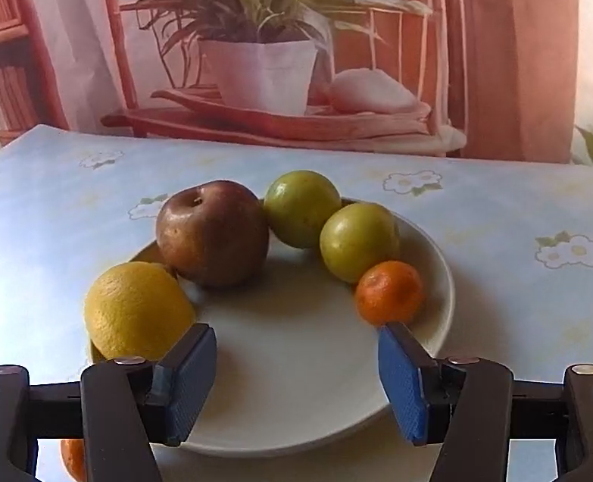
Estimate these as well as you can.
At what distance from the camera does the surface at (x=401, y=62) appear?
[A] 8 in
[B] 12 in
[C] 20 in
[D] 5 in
[C] 20 in

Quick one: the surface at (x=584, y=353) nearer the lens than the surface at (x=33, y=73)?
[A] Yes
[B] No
[A] Yes

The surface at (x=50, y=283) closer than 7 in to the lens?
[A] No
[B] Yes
[A] No

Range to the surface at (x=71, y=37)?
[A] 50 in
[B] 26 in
[B] 26 in

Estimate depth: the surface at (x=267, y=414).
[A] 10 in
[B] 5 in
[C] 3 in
[A] 10 in

